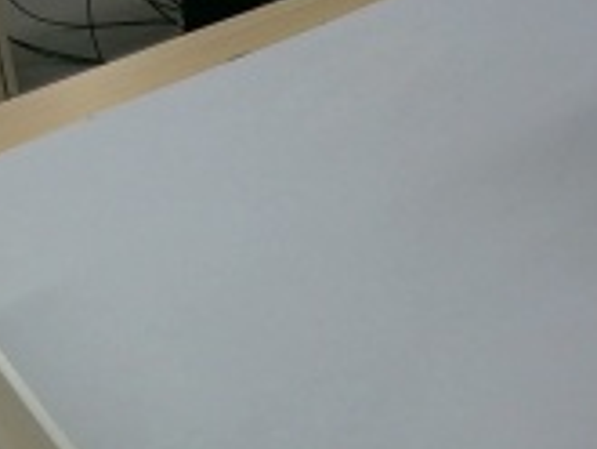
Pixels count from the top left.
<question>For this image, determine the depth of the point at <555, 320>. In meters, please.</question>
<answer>0.334</answer>
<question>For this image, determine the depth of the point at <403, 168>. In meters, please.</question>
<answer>0.425</answer>
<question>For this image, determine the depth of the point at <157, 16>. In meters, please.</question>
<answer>2.186</answer>
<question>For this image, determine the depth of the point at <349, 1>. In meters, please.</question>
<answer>0.673</answer>
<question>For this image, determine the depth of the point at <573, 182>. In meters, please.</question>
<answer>0.418</answer>
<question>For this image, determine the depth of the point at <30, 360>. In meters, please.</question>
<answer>0.300</answer>
